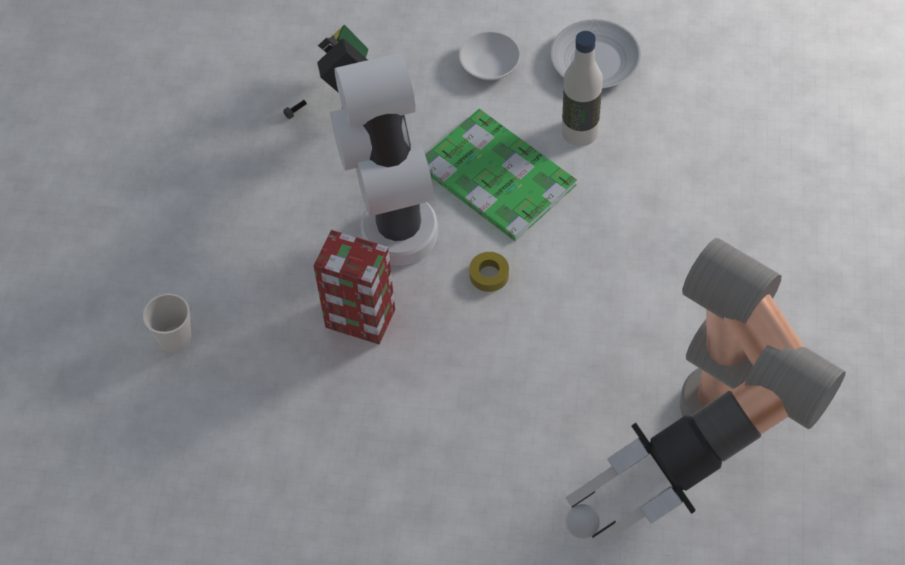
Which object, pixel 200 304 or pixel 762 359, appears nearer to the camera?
pixel 762 359

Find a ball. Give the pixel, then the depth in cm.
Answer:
(582, 521), 199.4 cm

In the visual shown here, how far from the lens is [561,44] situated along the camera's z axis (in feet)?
8.853

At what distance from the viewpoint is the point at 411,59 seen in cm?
271.3

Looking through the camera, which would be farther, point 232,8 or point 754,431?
point 232,8

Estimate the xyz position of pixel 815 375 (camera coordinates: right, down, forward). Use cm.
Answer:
(43.3, 11.1, 192.3)

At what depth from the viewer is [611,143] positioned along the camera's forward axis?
260.8 centimetres

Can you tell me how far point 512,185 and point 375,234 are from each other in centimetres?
23.7

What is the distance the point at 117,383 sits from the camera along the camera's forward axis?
2401mm

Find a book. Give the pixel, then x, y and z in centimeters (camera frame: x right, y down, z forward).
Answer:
(498, 174), at (7.2, -17.2, 256.4)

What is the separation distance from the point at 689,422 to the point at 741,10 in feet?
3.364

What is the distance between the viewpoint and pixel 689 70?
2.683 m

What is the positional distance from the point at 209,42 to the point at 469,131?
49.0 cm

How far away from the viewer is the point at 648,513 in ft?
6.509

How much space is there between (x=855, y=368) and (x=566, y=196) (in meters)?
0.520

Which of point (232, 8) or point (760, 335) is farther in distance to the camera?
point (232, 8)

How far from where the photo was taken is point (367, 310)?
7.693 ft

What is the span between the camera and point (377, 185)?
7.712 ft

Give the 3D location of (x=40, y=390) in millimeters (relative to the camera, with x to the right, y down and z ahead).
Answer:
(-612, 160, 2399)
